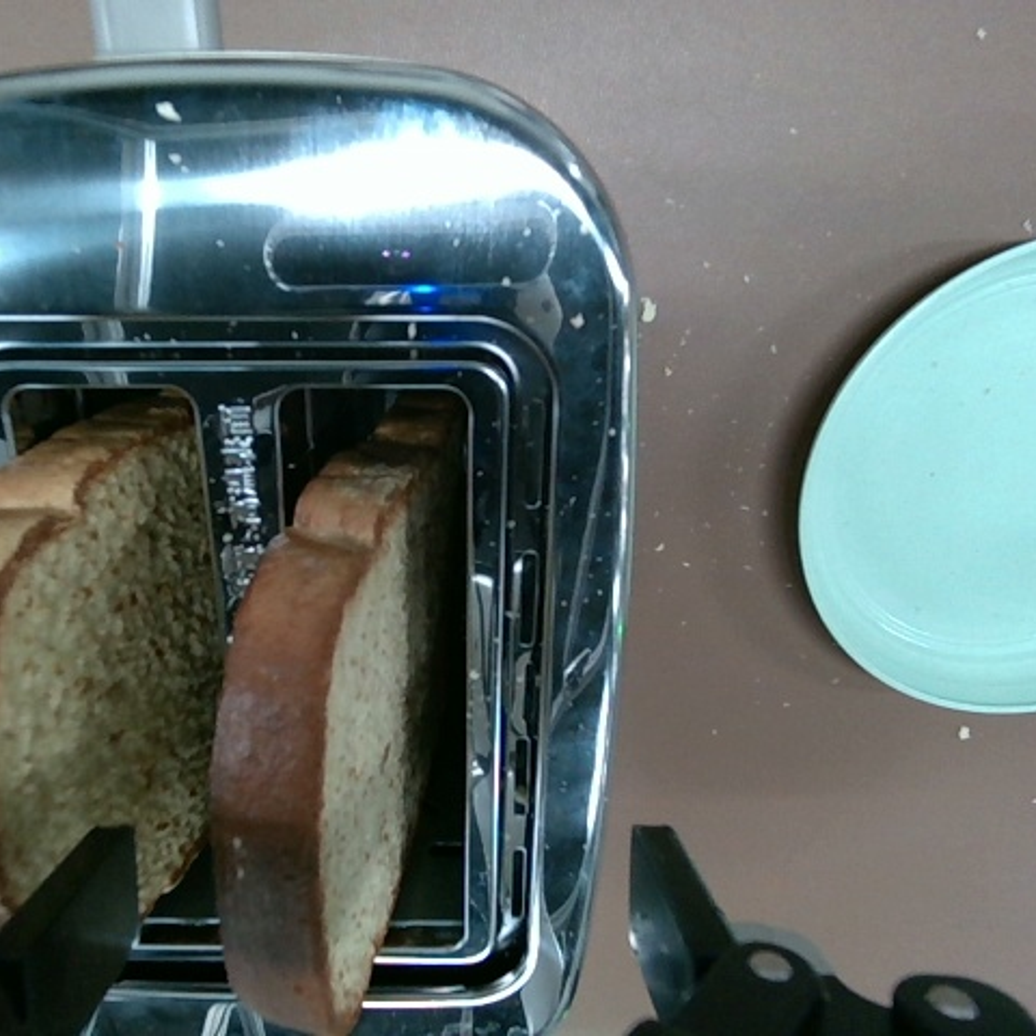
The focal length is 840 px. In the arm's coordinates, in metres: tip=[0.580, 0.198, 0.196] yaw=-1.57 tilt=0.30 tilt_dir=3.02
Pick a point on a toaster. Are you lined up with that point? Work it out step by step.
Toaster: pixel (285, 242)
Going straight down, the gripper lands at: (386, 843)
Offset right in the picture ≈ -0.014 m
Offset up in the picture ≈ 0.112 m
Picture right, in the arm's axes = (cos(yaw), sin(yaw)) = (cos(-1.57), sin(-1.57)) = (0.001, -1.000)
Picture up, in the arm's axes = (-sin(yaw), cos(yaw)) = (1.000, 0.001)
Move = offset right × picture right + offset up × picture up = -0.014 × (0.001, -1.000) + 0.112 × (1.000, 0.001) = (0.112, 0.014) m
Goal = tip + move = (0.580, 0.198) + (0.112, 0.014) = (0.692, 0.212) m
Distance to move = √(0.112² + 0.014²) = 0.113 m
Lined up (within 0.02 m)? 0.113 ≥ 0.02, so no
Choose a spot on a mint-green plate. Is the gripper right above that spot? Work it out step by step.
Mint-green plate: pixel (961, 495)
Going straight down, the gripper lands at: (386, 843)
Offset right in the picture ≈ 0.220 m
Offset up in the picture ≈ -0.001 m
Picture right, in the arm's axes = (cos(yaw), sin(yaw)) = (cos(-1.57), sin(-1.57)) = (0.001, -1.000)
Picture up, in the arm's axes = (-sin(yaw), cos(yaw)) = (1.000, 0.001)
Move = offset right × picture right + offset up × picture up = 0.220 × (0.001, -1.000) + (-0.001) × (1.000, 0.001) = (-0.001, -0.220) m
Goal = tip + move = (0.580, 0.198) + (-0.001, -0.220) = (0.579, -0.022) m
Distance to move = √((-0.001)² + (-0.220)²) = 0.220 m
Lined up (within 0.02 m)? 0.220 ≥ 0.02, so no
